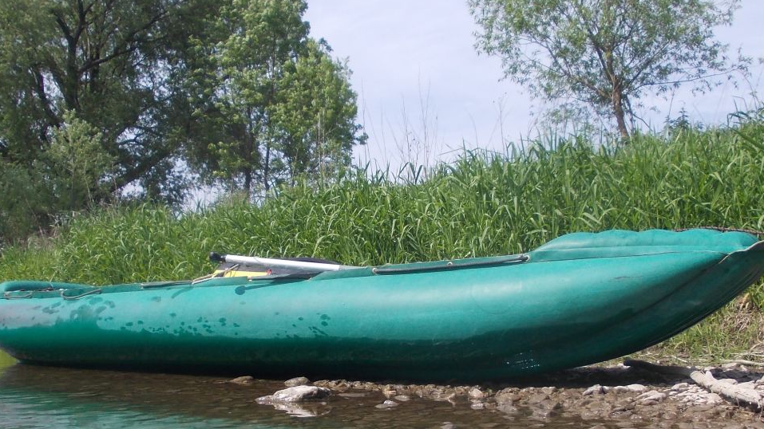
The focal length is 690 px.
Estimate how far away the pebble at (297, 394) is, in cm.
343.9
